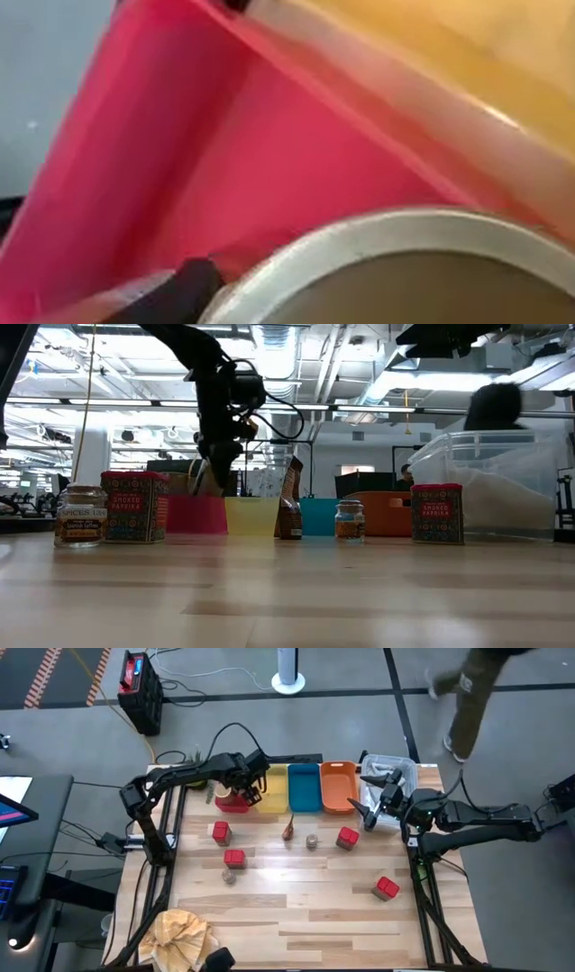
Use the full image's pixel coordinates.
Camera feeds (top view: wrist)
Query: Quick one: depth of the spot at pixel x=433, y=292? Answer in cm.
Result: approximately 7.3 centimeters
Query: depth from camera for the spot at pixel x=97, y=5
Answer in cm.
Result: approximately 144.7 centimeters
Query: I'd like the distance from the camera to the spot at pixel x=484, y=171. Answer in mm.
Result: approximately 200 millimeters
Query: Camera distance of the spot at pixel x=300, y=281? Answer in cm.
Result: approximately 7.5 centimeters
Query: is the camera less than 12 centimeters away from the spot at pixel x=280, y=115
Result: nope
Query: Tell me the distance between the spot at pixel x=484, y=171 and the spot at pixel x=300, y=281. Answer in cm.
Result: approximately 13.8 centimeters
